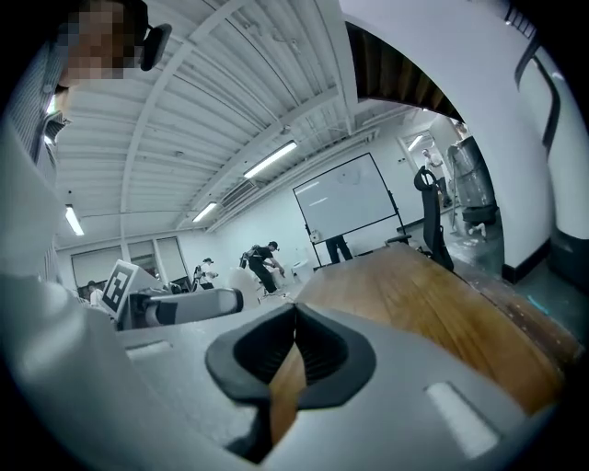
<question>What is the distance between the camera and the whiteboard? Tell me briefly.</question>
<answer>Measured from the camera, the whiteboard is 1.7 m away.</answer>
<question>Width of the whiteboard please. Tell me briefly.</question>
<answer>The whiteboard is roughly 1.2 m across.</answer>
